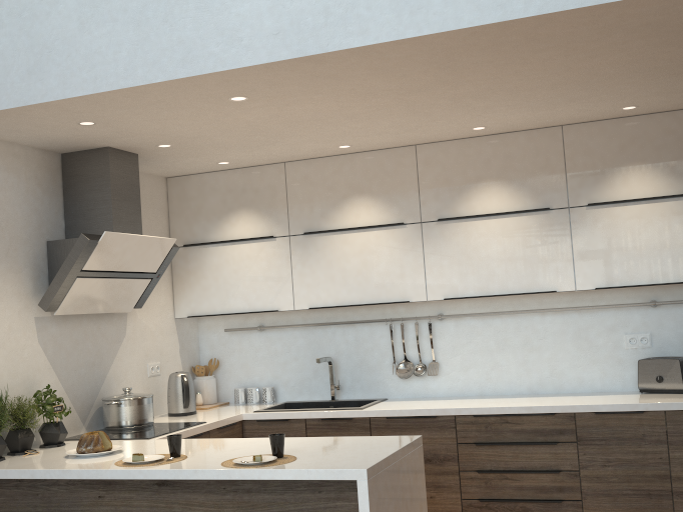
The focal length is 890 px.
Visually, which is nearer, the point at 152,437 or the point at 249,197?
the point at 152,437

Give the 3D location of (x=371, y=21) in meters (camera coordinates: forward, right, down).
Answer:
(3.28, 0.11, -0.87)

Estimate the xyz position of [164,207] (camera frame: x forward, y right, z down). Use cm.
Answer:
(588, -118, -32)

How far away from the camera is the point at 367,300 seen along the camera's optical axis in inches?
214

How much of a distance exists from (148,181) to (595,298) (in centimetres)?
288

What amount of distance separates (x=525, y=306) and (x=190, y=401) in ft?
7.00

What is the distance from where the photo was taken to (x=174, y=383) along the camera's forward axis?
17.9 feet

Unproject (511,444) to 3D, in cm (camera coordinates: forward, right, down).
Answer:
(483, 92, 102)

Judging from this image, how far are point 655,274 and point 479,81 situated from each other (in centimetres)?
169

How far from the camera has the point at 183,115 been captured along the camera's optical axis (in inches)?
165

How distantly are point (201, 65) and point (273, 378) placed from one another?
115 inches

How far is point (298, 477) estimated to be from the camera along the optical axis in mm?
3310

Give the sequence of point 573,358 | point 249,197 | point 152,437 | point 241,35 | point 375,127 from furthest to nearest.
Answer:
point 249,197 → point 573,358 → point 375,127 → point 152,437 → point 241,35

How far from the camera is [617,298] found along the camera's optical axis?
17.2 ft

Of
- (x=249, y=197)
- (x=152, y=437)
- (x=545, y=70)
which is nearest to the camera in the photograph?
(x=545, y=70)

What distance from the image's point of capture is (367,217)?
5.45 meters

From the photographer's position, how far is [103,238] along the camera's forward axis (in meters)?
4.54

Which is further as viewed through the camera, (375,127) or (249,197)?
(249,197)

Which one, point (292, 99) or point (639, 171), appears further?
point (639, 171)

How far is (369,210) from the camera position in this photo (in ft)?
17.9

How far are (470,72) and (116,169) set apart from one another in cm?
208

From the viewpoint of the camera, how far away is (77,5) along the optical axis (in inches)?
146

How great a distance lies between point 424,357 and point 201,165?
6.08 feet
